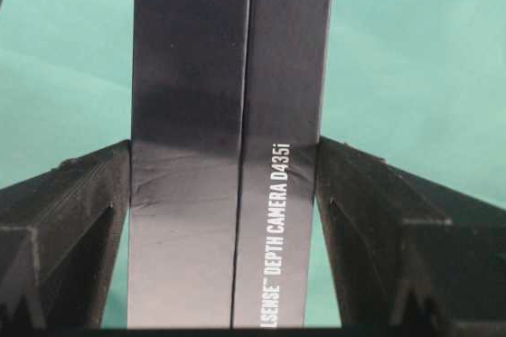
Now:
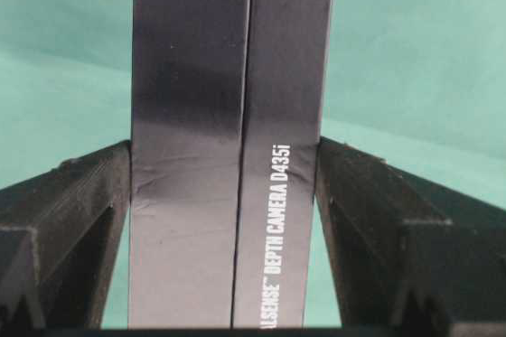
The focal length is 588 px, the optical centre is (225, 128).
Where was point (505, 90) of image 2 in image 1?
[464, 140]
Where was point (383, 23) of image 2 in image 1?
[373, 85]
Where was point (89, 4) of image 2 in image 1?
hidden
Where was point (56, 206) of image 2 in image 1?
on the gripper
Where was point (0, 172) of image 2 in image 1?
hidden
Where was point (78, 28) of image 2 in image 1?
hidden
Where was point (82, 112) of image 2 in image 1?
hidden
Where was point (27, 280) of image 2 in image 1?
on the gripper
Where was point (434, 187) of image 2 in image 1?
on the gripper
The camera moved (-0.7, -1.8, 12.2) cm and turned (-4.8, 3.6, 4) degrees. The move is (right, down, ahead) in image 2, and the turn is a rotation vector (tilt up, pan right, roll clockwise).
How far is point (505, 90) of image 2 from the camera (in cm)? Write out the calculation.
Same point in image 1: (464, 140)
Lens distortion: small
Without the rotation = (464, 140) rotated by (4.8, -3.6, -4) degrees = (421, 76)
Shift in x = 421 - 505 = -84 px
Pixels from centre = 421 - 225 = 196 px
Depth = (focal length × move right - pixels from centre × move ahead) / shift = (588 × (-0.7) - 196 × 12.2) / (-84) = (-411.6 - 2391.2) / (-84) = -2802.8 / (-84) = 33.4 cm
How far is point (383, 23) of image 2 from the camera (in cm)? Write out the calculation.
Same point in image 1: (373, 85)
Lens distortion: small
Without the rotation = (373, 85) rotated by (4.8, -3.6, -4) degrees = (331, 27)
Shift in x = 331 - 383 = -52 px
Pixels from centre = 331 - 225 = 106 px
Depth = (focal length × move right - pixels from centre × move ahead) / shift = (588 × (-0.7) - 106 × 12.2) / (-52) = (-411.6 - 1293.2) / (-52) = -1704.8 / (-52) = 32.8 cm
